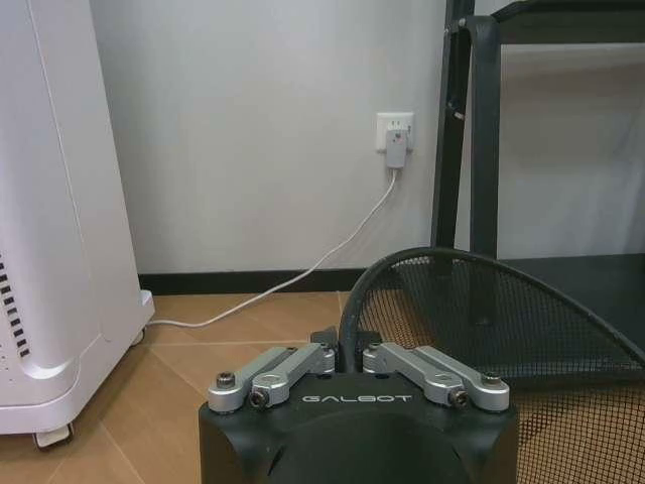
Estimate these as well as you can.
| depth to point x=615, y=204 (cm) | 97 |
| point x=230, y=232 distance to camera (cm) | 98 |
| point x=140, y=391 camera depth (cm) | 67 |
| point x=137, y=327 camera depth (cm) | 74 |
